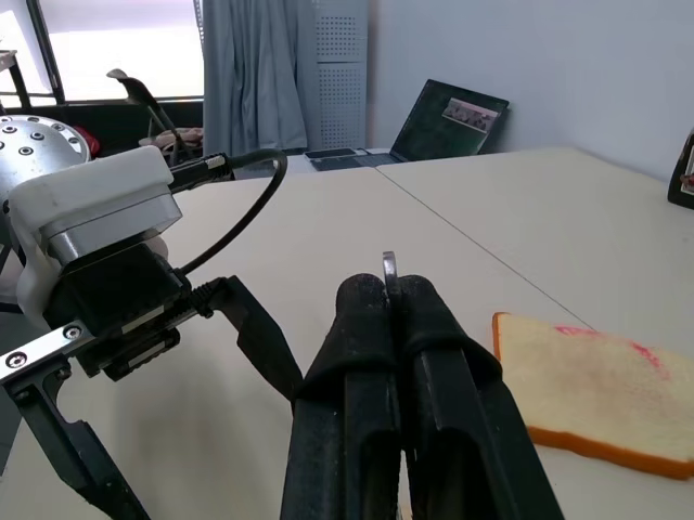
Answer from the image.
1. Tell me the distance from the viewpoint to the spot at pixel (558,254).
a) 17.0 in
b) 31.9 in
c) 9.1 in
a)
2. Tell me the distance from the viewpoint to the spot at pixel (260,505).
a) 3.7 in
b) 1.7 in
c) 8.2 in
c)
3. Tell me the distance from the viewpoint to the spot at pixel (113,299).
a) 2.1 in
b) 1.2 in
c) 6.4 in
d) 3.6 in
c)
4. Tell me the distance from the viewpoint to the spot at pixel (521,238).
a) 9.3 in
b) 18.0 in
b)
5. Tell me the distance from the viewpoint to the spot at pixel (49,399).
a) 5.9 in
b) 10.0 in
a)
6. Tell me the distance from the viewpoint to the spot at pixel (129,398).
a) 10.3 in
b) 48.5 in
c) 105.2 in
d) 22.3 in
a)
